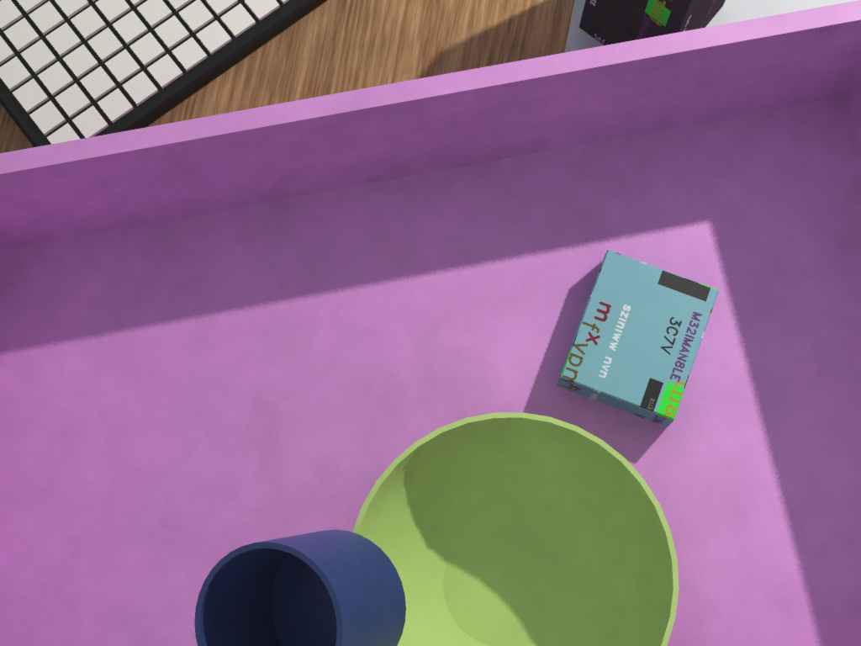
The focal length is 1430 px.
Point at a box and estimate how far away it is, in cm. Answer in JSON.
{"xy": [638, 338], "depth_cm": 84.6}
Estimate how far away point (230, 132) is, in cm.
77.7
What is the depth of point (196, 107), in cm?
91.0
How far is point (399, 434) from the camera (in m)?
0.85
